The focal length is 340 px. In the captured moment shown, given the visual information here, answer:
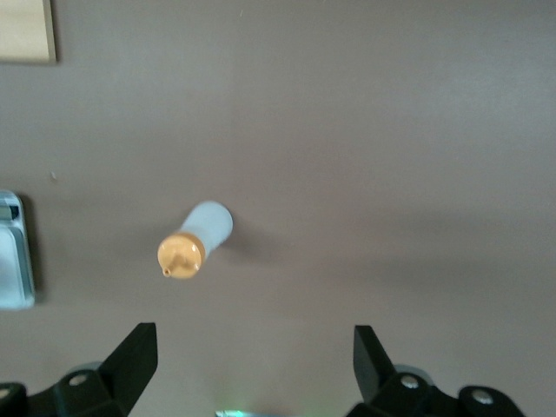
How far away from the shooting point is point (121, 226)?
560 millimetres

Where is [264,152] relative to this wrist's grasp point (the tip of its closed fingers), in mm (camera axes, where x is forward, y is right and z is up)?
(357, -13, 148)

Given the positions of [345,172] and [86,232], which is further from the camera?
[86,232]

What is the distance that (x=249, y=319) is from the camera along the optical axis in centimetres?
59.1

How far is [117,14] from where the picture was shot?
0.482 metres

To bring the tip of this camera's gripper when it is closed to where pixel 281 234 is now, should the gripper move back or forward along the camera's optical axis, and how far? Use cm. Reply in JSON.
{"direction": "forward", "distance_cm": 38.7}

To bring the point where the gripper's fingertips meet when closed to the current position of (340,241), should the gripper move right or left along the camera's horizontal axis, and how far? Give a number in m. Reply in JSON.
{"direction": "right", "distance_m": 0.110}

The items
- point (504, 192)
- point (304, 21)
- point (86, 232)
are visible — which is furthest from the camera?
point (86, 232)

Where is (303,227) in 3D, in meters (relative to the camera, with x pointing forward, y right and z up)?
(0.546, 0.038, -0.028)

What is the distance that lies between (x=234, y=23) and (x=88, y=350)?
2.040 feet

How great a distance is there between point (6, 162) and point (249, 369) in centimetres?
54.4

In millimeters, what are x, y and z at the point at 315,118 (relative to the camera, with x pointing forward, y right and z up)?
(505, 54, 137)

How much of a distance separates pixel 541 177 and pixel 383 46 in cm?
31.5

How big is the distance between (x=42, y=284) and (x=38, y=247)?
2.79 inches

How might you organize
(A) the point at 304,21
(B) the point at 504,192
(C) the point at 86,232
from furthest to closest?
(C) the point at 86,232 > (B) the point at 504,192 > (A) the point at 304,21

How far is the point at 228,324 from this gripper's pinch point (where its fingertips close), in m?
0.462

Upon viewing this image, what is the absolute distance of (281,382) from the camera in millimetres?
621

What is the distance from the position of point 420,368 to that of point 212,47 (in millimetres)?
640

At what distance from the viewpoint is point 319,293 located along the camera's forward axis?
1.880 ft

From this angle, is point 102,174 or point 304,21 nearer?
point 304,21

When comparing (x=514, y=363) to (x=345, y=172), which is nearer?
(x=345, y=172)

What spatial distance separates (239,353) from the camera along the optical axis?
609 mm

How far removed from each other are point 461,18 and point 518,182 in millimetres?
256

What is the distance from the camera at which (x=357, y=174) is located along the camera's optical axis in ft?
1.712

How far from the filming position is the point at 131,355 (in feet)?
0.404

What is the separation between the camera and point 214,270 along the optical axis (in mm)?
572

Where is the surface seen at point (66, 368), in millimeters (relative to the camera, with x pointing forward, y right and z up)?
(634, -407, -303)
